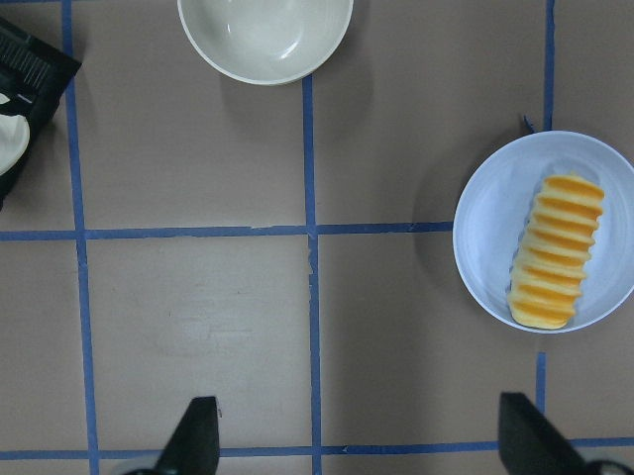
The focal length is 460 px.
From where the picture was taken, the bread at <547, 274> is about 437 millimeters away.
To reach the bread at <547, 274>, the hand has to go right.
